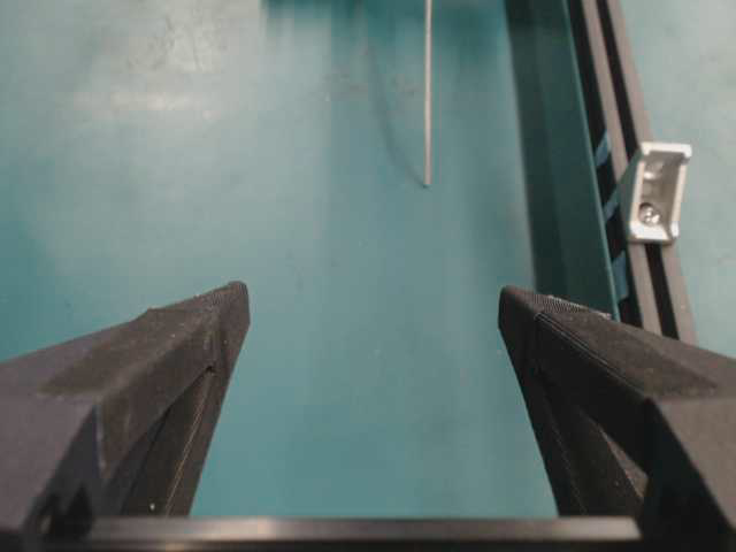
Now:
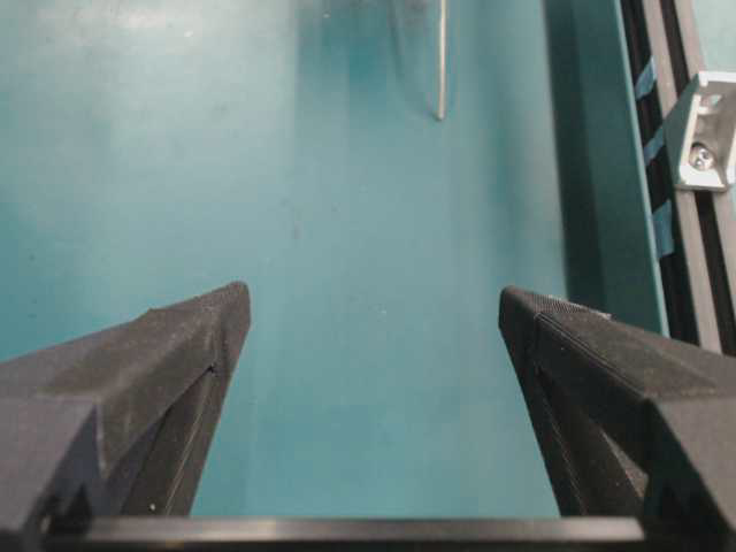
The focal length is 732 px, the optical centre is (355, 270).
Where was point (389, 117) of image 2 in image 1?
[381, 185]
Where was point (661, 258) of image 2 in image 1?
[619, 301]
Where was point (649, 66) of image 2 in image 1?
[604, 140]
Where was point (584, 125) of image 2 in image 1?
[552, 192]
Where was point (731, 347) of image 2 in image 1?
hidden
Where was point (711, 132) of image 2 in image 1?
[657, 194]
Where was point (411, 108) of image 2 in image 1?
[400, 177]
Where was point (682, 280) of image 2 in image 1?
[635, 318]
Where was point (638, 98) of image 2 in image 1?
[597, 167]
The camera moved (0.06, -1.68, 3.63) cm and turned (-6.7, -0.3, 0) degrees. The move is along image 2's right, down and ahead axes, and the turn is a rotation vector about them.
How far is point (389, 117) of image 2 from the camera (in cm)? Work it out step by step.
In image 1: (381, 185)
Lens distortion: small
Without the rotation = (381, 185) rotated by (6.7, 0.3, 0) degrees = (385, 97)
Disparity in y = 97 - 117 = -20 px
Pixels from centre = 97 - 270 = -173 px
Depth = (focal length * move down - pixels from centre * move ahead) / disparity = (732 * (-1.68) - (-173) * 3.63) / (-20) = (-1229.76 - (-627.99)) / (-20) = -601.77 / (-20) = 30.1 cm
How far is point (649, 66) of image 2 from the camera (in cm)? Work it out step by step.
In image 1: (604, 140)
Lens distortion: small
Without the rotation = (604, 140) rotated by (6.7, 0.3, 0) degrees = (615, 49)
Disparity in x = 615 - 649 = -34 px
Pixels from centre = 615 - 355 = 260 px
Depth = (focal length * move right - pixels from centre * move ahead) / disparity = (732 * 0.06 - 260 * 3.63) / (-34) = (43.92 - 943.8) / (-34) = -899.88 / (-34) = 26.5 cm
